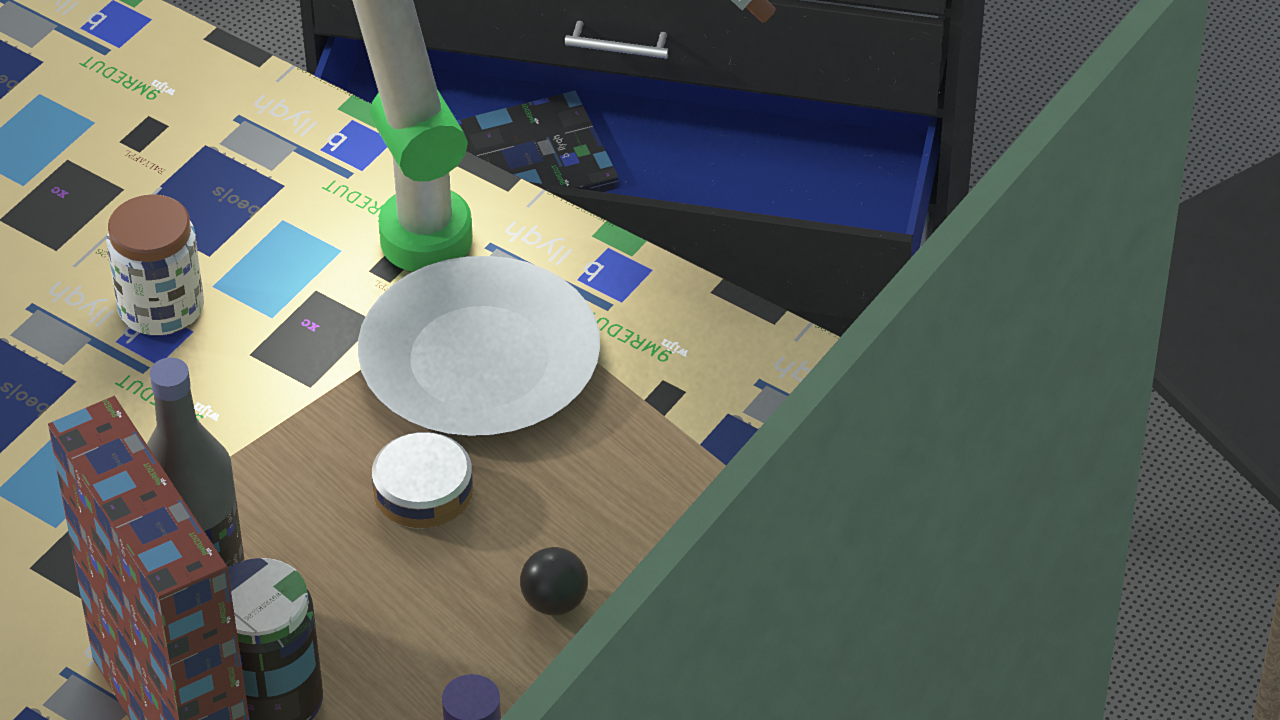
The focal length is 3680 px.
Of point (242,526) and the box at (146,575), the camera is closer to the box at (146,575).
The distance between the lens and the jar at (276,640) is 2.9 m.
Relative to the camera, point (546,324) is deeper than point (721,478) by 0.9 m.
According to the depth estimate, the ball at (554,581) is 3.0 m from the camera.
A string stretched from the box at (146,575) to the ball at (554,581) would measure 0.4 m.
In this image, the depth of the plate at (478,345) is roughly 3.3 m.
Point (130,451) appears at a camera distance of 2.8 m.
